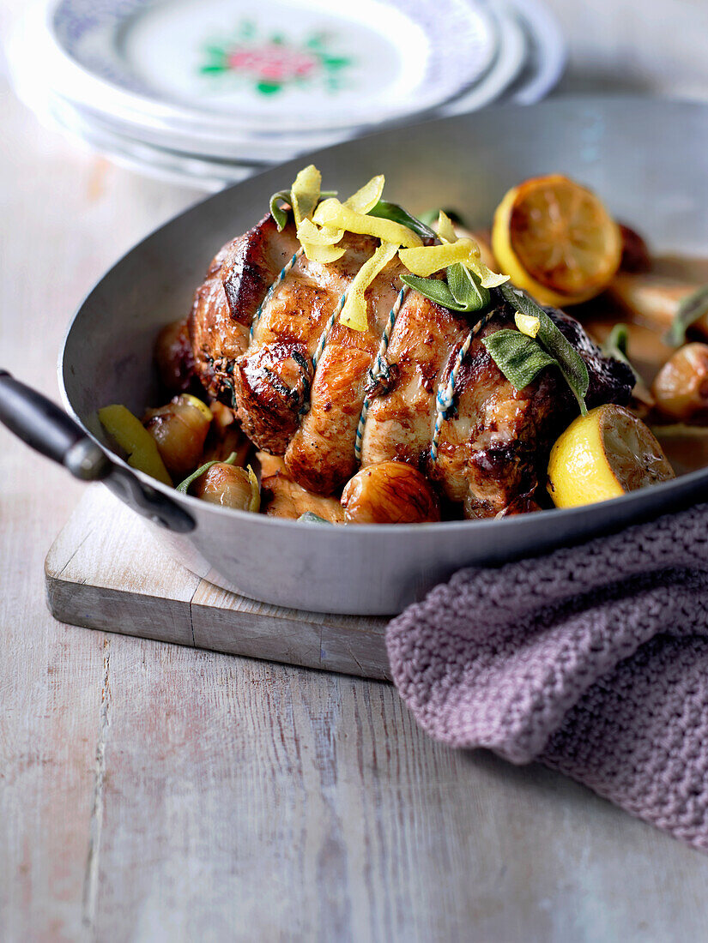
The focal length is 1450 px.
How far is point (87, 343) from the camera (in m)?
0.60
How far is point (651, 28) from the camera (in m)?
1.05
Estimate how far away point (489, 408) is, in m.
0.54
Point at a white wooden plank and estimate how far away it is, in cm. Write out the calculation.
Position in the image: (187, 604)
Edge pixels: (51, 550), (385, 667)
Apparent size = √((385 − 51)² + (667 − 550)²) = 354 px
Physical size ≈ 13.7 cm
Depth = focal length × physical size ÷ apparent size = 1450 × 13.7 ÷ 354 = 56.1 cm
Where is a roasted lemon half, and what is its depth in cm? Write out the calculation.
Position in the image: (556, 241)
Edge pixels: (508, 192), (603, 288)
Apparent size = √((603 − 508)² + (288 − 192)²) = 135 px
Physical size ≈ 6.6 cm
Depth = focal length × physical size ÷ apparent size = 1450 × 6.6 ÷ 135 = 70.9 cm
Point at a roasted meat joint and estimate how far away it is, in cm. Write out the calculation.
Position in the image: (380, 369)
Edge pixels: (163, 331), (650, 435)
Apparent size = √((650 − 163)² + (435 − 331)²) = 498 px
Physical size ≈ 19.0 cm
Depth = focal length × physical size ÷ apparent size = 1450 × 19.0 ÷ 498 = 55.3 cm
